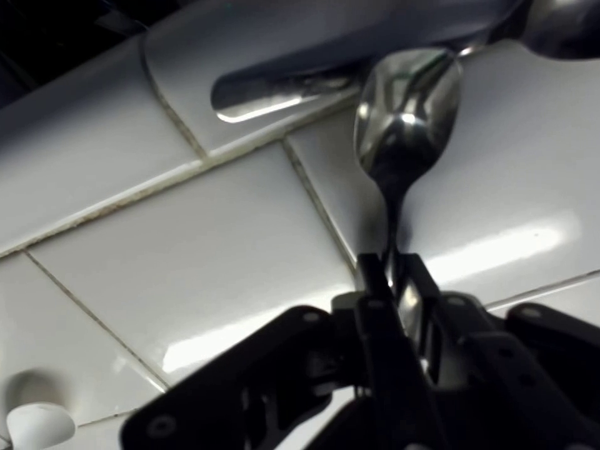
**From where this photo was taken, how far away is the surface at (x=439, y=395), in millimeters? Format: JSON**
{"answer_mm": 93}

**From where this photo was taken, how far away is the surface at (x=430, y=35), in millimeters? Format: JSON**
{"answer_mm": 128}

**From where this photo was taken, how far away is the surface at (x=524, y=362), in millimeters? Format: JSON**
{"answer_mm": 93}

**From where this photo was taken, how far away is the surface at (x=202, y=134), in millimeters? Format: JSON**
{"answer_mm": 148}

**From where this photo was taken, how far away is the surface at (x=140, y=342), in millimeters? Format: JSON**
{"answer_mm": 212}

